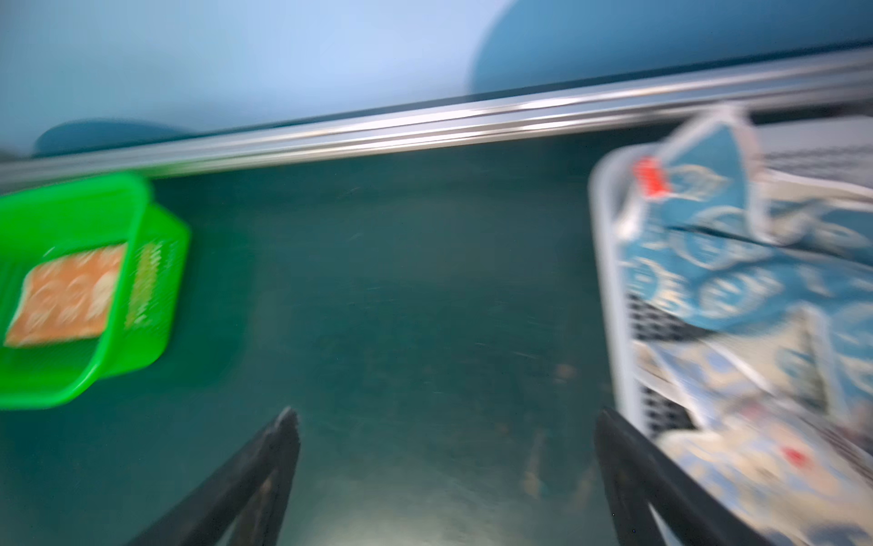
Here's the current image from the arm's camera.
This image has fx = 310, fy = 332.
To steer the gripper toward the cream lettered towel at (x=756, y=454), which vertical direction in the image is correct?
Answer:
Down
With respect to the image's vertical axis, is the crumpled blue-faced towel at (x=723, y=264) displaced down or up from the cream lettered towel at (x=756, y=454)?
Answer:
Up
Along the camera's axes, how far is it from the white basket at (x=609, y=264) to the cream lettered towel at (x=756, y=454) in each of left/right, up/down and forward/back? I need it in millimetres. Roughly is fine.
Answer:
Right 105 mm, down 136 mm, back 12 mm
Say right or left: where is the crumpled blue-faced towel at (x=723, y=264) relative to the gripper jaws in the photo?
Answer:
Right
